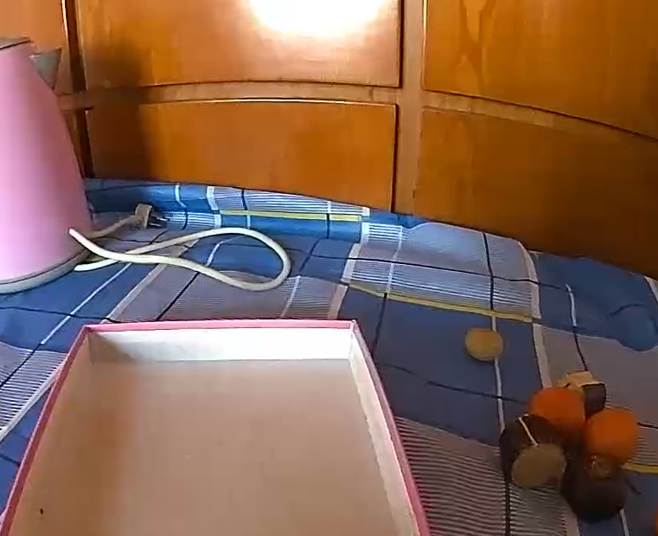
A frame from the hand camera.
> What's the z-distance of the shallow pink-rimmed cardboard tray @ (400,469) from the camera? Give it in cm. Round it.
25 centimeters
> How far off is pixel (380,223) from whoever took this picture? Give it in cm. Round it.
60 centimeters
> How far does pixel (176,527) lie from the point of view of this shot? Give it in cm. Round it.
23 centimeters
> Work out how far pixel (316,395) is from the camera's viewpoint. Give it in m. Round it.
0.33 meters
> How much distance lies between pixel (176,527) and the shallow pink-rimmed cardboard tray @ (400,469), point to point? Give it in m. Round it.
0.12 meters
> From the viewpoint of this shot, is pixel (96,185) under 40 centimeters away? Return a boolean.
false
